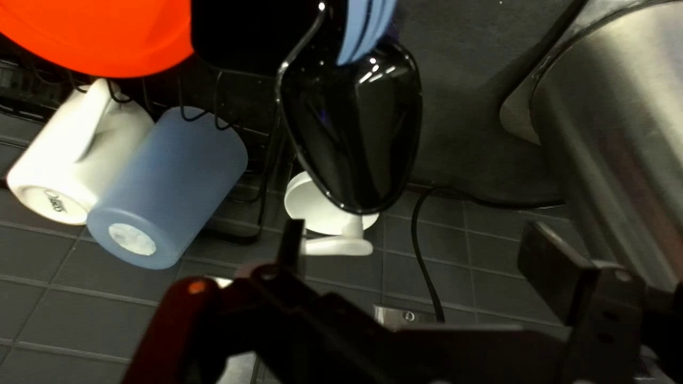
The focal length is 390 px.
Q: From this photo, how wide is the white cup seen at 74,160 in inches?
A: 2.7
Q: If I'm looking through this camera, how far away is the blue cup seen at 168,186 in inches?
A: 11.7
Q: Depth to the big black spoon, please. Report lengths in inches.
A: 5.6
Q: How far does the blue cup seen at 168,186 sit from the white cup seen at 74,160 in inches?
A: 2.8
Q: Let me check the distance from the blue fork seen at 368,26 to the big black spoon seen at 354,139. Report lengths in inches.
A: 1.5
